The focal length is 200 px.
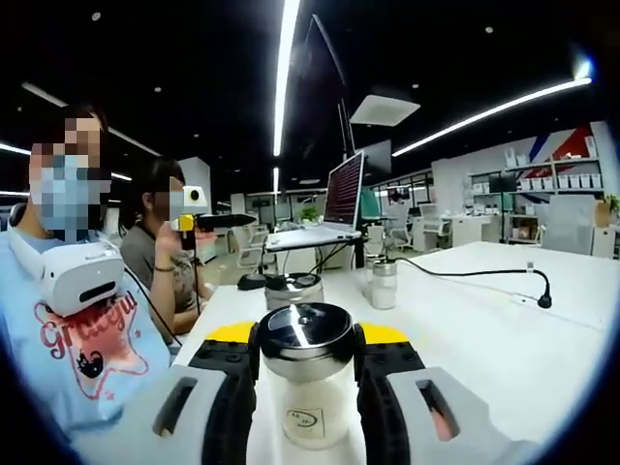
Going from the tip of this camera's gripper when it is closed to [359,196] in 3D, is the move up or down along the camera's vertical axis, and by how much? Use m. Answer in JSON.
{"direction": "up", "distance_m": 0.155}

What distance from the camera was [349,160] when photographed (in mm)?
659

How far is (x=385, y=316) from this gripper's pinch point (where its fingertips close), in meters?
0.24

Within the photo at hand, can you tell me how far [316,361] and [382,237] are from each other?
225.5cm

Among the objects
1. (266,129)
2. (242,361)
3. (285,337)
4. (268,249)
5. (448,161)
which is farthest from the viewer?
(448,161)

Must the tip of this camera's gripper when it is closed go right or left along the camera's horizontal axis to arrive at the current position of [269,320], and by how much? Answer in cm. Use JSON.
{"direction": "left", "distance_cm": 3.3}

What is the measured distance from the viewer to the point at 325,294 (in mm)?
457

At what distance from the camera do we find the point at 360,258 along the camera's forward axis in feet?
2.48

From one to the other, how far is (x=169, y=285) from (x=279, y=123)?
325.7 centimetres

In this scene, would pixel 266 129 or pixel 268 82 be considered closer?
pixel 268 82

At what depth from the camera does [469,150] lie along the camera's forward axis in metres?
3.67

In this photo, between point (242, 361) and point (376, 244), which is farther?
point (376, 244)

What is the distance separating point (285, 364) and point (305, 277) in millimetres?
110

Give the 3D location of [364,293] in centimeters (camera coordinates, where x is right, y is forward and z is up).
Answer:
(12.8, 43.5, -13.9)

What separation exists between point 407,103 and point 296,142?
8.533 ft

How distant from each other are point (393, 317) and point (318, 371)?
0.28 metres

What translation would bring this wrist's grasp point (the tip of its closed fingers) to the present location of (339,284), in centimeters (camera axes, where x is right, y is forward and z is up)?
(7.1, 38.8, -8.2)

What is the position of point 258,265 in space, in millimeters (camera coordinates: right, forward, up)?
(-655, 2610, -452)

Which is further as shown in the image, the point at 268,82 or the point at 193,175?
the point at 193,175

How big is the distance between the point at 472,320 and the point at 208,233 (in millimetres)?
542

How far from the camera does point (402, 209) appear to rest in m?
2.53

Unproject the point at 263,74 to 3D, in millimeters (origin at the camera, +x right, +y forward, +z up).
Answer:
(-540, 1921, 1938)

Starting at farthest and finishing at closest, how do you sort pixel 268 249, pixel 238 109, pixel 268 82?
pixel 238 109
pixel 268 82
pixel 268 249

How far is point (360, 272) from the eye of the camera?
0.59m

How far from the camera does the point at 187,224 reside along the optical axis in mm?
282

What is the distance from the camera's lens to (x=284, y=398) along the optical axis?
9.5cm

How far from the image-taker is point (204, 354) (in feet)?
0.21
